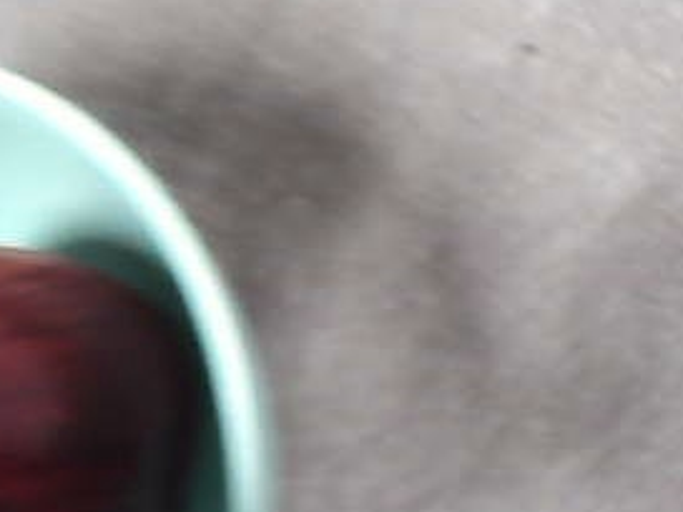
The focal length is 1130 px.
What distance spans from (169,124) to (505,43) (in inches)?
2.33

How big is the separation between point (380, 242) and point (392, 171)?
0.012 meters

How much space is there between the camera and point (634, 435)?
174 millimetres

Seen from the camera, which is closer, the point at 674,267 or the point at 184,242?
the point at 184,242

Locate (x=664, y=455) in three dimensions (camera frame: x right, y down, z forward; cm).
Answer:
(4.8, 3.0, 17.3)

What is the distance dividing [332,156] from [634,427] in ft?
0.214

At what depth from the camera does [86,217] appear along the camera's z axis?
175mm

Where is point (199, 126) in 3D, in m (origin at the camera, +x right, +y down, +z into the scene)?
(-0.025, -0.023, 0.198)

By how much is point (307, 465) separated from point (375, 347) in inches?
0.89

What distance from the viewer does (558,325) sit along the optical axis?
0.587 feet

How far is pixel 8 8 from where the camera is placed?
20.9 centimetres

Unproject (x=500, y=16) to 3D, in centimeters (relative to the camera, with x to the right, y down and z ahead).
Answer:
(2.6, -3.9, 18.8)

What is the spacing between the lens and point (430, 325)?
18.3cm

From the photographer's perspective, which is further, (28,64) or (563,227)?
(28,64)

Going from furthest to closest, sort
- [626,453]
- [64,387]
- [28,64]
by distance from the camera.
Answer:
1. [28,64]
2. [626,453]
3. [64,387]

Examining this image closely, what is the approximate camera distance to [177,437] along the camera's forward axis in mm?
164

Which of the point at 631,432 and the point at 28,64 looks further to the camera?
the point at 28,64

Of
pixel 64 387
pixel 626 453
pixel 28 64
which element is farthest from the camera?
pixel 28 64

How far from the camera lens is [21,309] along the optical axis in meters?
0.148

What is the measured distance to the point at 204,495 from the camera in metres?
0.177

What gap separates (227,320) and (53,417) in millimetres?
26

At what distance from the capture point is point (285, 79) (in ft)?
0.640

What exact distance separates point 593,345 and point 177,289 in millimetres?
65
